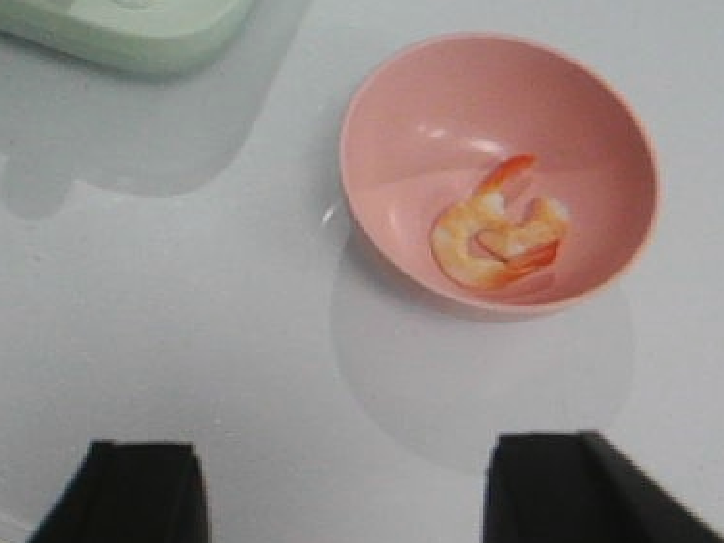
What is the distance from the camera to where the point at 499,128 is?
1.441ft

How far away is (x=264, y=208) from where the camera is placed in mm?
430

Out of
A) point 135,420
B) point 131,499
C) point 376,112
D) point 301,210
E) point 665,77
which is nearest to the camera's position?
point 131,499

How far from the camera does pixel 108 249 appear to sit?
40.9cm

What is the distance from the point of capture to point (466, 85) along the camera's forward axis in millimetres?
427

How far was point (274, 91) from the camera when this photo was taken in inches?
18.02

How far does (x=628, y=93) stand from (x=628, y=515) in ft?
1.390

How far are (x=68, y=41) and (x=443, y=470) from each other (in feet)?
0.792

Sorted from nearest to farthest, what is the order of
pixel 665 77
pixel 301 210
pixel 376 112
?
pixel 376 112
pixel 301 210
pixel 665 77

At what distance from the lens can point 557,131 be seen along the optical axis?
432 millimetres

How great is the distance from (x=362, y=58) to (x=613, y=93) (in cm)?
12.8

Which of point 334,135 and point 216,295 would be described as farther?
point 334,135

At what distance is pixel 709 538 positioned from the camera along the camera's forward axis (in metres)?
0.091

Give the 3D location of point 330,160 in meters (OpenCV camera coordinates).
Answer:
(-0.015, -0.052, 0.446)

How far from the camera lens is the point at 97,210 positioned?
416 millimetres

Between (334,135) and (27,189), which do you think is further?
(334,135)

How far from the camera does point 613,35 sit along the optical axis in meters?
0.504

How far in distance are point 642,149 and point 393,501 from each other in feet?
0.587

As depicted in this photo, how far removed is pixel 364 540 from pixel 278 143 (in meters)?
0.185

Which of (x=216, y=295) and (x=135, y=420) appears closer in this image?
(x=135, y=420)

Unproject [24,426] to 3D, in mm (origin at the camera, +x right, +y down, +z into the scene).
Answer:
(-133, 61, 371)

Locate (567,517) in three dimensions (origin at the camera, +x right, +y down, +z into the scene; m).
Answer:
(0.021, 0.025, 0.100)

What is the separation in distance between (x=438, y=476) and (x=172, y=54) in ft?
0.687
